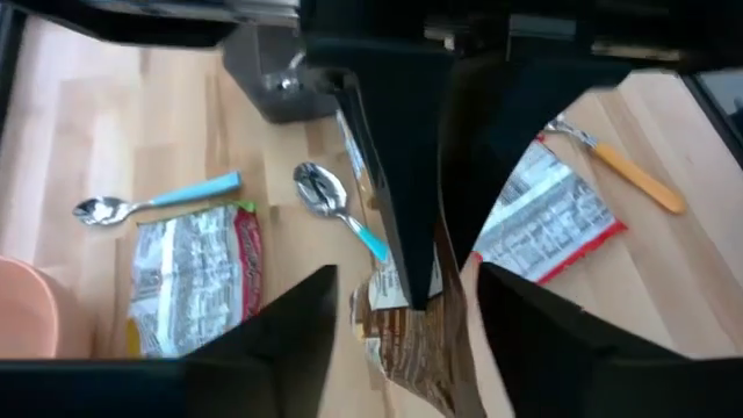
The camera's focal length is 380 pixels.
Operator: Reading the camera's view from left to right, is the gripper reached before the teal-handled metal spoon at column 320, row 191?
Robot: No.
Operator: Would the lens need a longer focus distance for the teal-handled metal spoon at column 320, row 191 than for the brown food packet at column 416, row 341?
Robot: Yes.
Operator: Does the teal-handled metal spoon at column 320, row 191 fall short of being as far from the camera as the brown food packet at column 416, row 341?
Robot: No.
